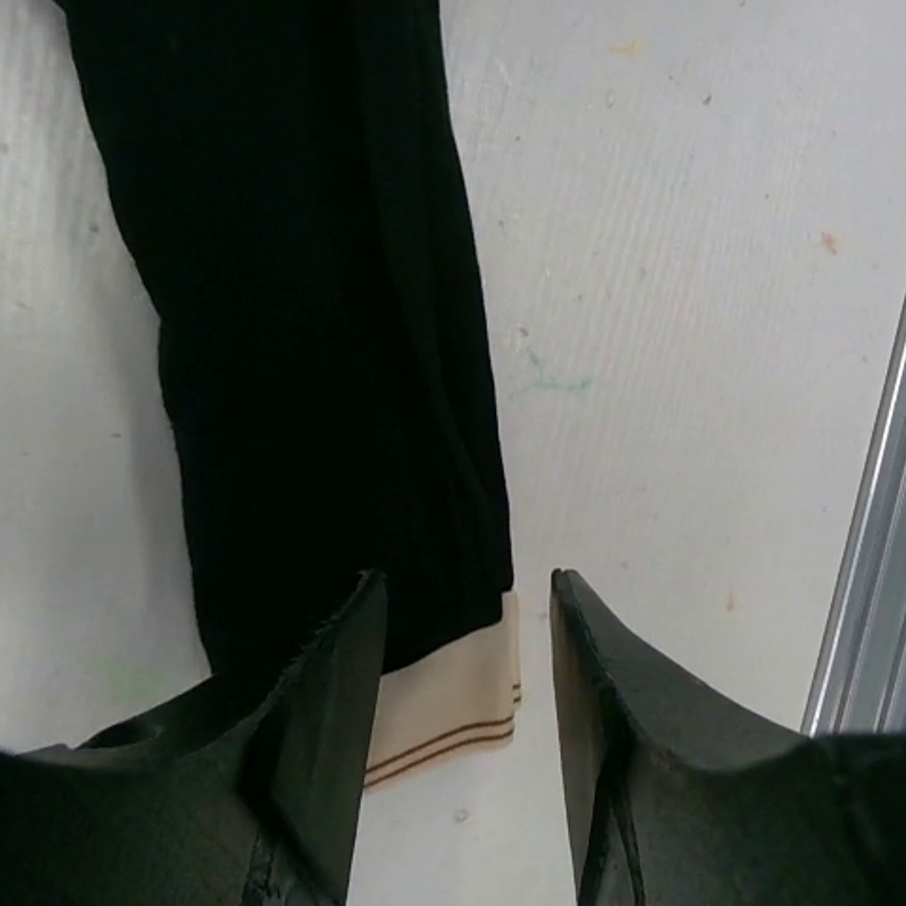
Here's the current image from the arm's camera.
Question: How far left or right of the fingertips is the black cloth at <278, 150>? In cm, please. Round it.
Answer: left by 4 cm

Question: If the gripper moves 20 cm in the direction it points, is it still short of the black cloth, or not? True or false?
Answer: false

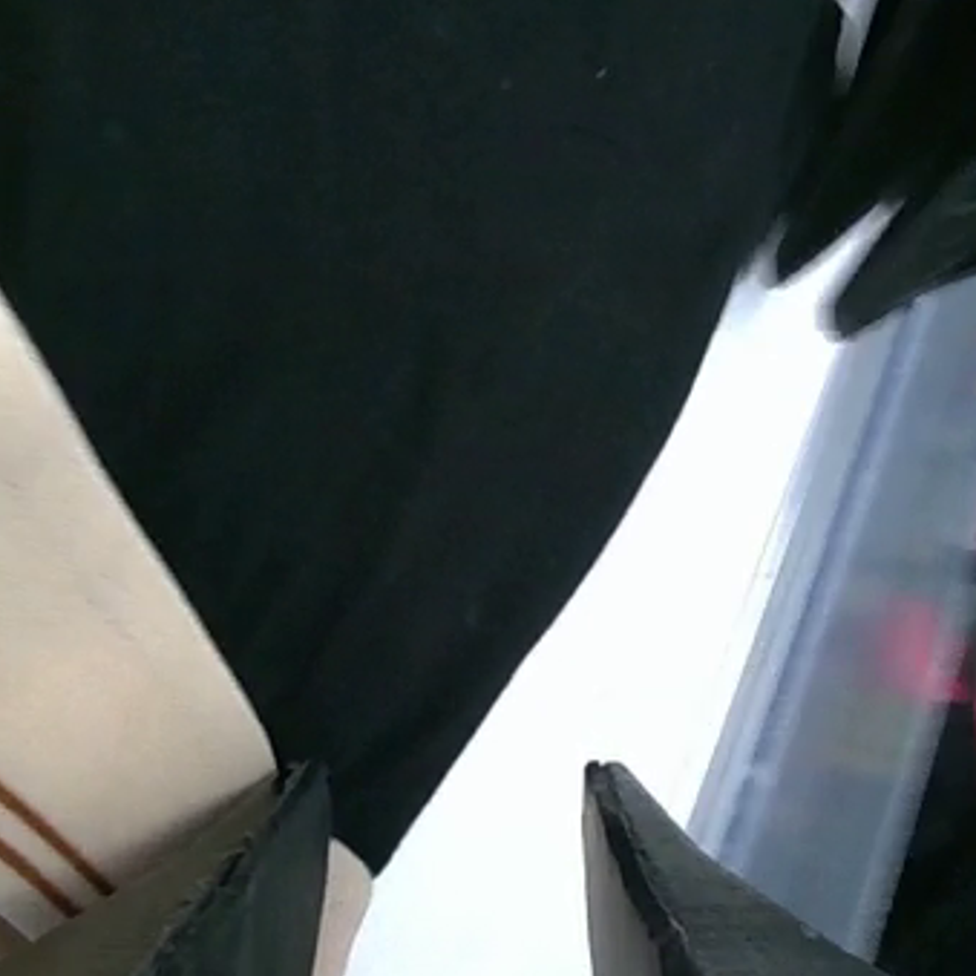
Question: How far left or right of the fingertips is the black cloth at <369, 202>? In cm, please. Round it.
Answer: left by 1 cm

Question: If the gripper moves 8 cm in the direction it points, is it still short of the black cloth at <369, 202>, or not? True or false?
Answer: false

